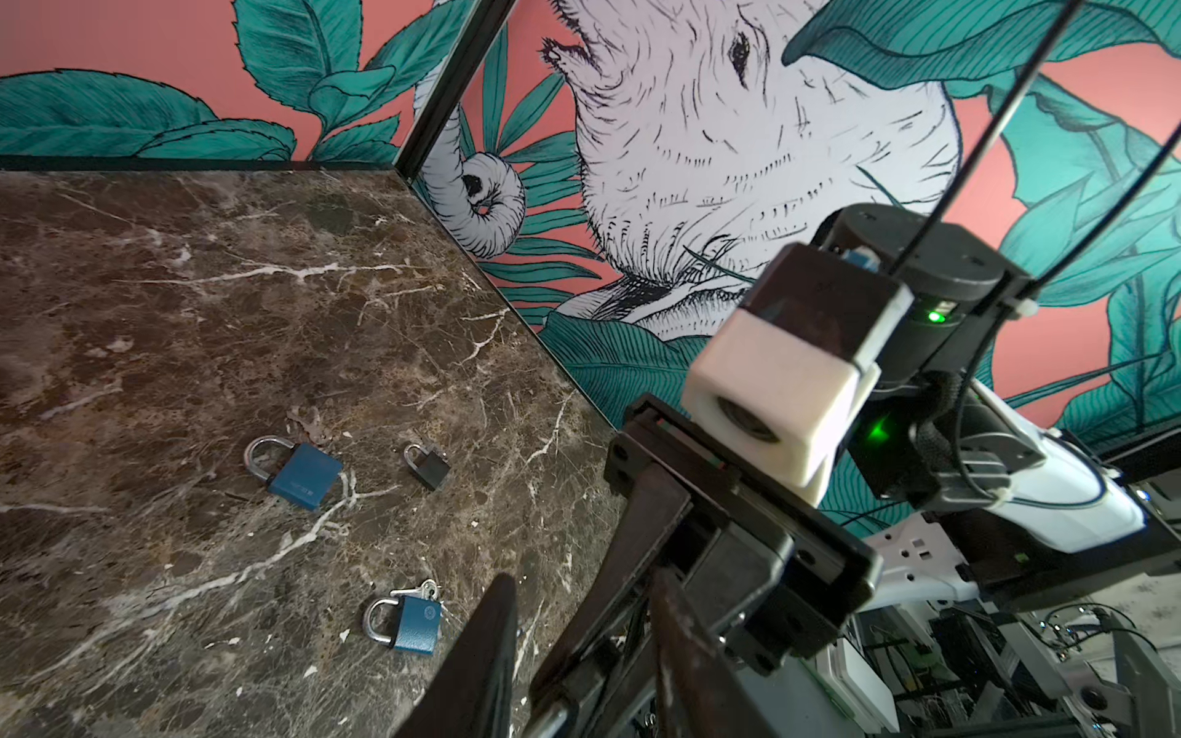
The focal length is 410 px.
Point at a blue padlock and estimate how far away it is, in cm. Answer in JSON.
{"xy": [305, 478], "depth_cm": 35.1}
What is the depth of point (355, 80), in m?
0.570
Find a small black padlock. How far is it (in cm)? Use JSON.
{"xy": [432, 467], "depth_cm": 44.1}
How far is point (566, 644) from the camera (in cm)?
12.7
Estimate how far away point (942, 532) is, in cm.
37.2
